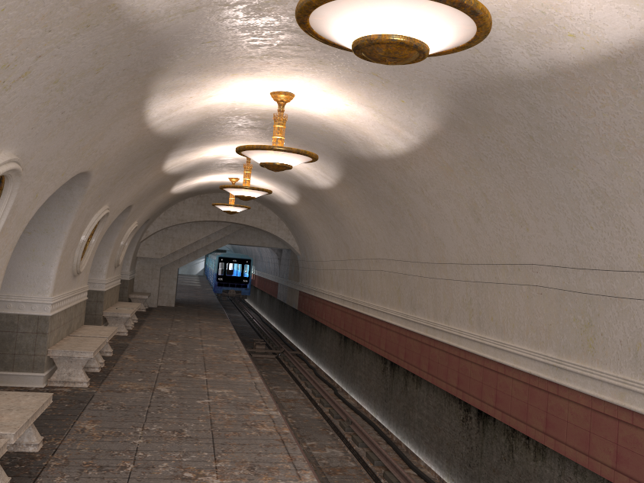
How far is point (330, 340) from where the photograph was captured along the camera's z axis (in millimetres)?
18429

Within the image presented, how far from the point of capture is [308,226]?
19022 mm

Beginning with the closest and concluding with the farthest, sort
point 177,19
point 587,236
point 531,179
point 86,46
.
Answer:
1. point 86,46
2. point 177,19
3. point 587,236
4. point 531,179

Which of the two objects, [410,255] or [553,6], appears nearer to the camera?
[553,6]

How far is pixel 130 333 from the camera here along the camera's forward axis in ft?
52.0

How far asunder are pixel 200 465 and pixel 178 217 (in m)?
16.2

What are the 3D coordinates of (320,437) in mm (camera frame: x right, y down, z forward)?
(-17, 3535, 12315)

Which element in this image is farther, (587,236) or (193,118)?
(193,118)

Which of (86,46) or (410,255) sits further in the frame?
(410,255)

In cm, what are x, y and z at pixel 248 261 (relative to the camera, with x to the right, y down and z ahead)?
(-434, 116, 4016)

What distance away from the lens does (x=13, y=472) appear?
19.4 ft

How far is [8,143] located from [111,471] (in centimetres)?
301

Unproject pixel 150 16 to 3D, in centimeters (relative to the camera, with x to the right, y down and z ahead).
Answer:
(-120, -158, 475)

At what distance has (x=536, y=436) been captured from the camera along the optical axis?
7.25 m

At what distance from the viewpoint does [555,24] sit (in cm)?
444

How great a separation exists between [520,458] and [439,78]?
4432 mm

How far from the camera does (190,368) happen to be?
38.6 feet

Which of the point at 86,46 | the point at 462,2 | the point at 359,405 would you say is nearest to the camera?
the point at 462,2

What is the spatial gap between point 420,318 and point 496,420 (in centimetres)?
290

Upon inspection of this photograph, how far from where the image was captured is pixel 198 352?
44.9 feet

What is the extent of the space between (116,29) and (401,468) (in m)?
7.25

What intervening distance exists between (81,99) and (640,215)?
15.1 feet

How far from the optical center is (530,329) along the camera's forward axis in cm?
748
